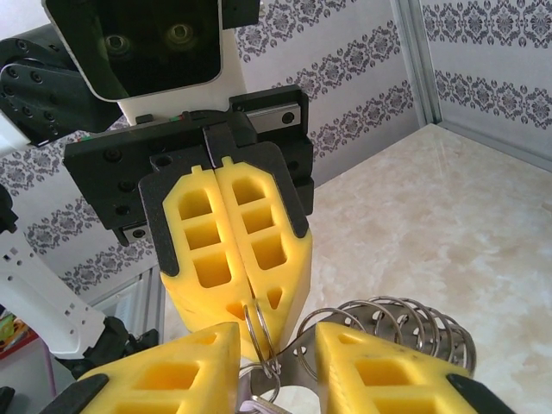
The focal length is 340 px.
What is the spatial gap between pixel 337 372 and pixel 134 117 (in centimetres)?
13.3

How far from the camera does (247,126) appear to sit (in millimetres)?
135

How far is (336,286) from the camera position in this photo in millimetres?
541

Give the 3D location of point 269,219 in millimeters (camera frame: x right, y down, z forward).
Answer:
(-2, 3, 121)

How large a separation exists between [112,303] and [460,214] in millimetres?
755

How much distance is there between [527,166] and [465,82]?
0.712ft

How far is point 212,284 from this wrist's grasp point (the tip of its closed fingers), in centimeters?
3.3

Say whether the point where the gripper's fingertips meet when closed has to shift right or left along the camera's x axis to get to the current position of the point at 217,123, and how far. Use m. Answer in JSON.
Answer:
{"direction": "left", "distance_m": 0.024}

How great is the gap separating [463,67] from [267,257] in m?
0.705

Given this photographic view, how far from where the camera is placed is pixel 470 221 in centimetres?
52.2

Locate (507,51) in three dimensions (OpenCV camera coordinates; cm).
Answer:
(37.3, -25.7, 54.0)

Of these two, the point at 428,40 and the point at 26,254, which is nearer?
the point at 26,254

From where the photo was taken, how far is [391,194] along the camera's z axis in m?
0.653

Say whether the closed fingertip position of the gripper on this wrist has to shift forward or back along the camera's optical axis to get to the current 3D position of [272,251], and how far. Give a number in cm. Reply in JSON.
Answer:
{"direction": "forward", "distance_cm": 2.4}

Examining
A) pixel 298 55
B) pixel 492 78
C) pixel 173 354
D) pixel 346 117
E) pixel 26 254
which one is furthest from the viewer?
pixel 346 117

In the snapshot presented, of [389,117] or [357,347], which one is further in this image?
[389,117]

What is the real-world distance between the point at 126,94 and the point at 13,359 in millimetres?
965

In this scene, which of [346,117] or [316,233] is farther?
[346,117]

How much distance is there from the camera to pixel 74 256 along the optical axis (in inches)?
30.37

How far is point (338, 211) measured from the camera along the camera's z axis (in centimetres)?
68.2

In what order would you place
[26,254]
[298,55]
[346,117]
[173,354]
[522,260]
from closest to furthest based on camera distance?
[173,354] → [26,254] → [522,260] → [298,55] → [346,117]

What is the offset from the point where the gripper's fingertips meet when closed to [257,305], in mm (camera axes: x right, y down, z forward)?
(-6, -6, 11)

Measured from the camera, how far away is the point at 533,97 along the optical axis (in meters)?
0.538

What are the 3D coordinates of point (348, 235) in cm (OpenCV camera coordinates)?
(13.1, 4.4, 62.0)

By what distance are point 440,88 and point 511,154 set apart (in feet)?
0.766

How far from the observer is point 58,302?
0.426 metres

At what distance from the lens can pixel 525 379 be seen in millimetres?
343
